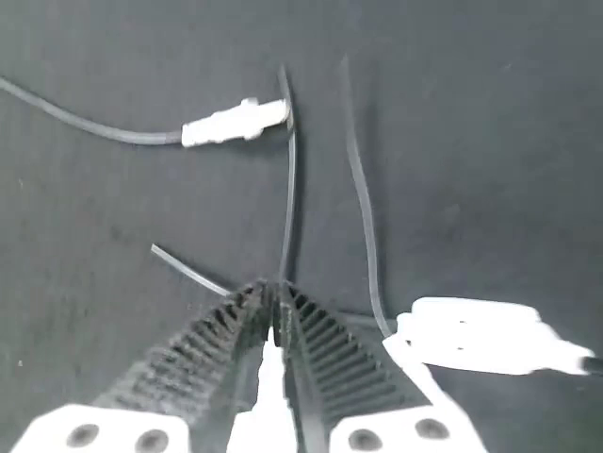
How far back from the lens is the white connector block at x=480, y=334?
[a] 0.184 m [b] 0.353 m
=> a
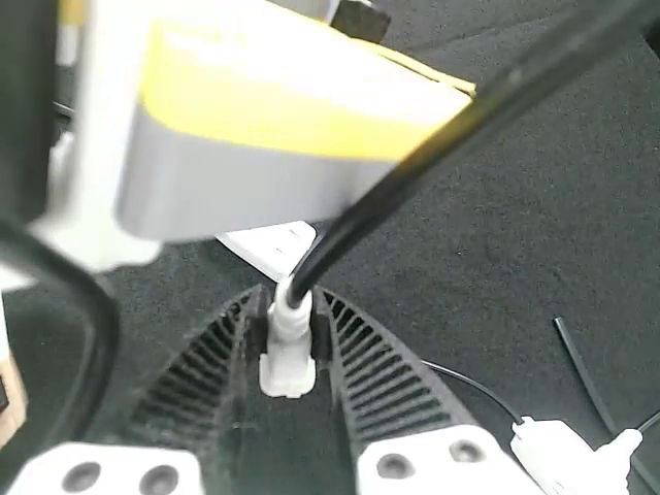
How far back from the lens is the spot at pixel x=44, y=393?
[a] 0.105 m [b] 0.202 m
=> b
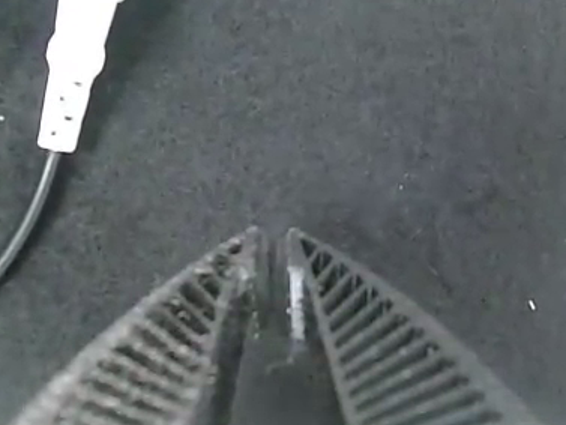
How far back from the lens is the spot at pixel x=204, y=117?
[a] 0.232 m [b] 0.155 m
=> b
